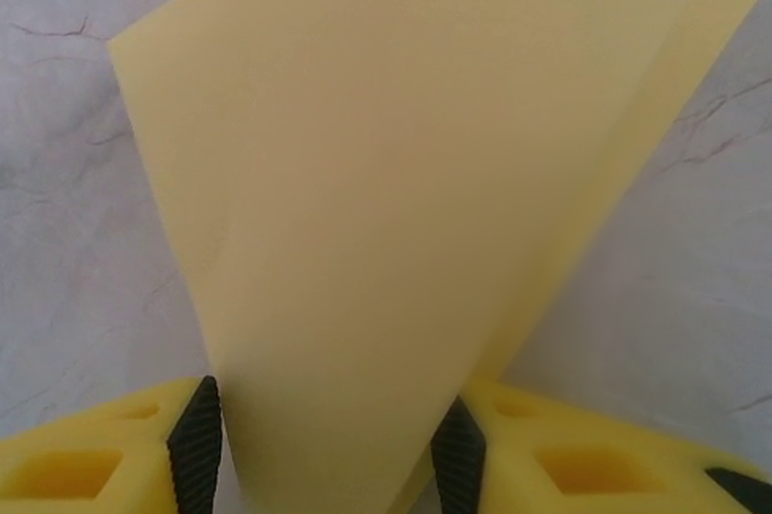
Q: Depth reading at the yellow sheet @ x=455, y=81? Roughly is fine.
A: 4 inches
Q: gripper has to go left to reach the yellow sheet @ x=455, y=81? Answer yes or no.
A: no
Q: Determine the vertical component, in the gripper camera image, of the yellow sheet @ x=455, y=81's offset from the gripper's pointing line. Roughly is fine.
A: 2 inches up
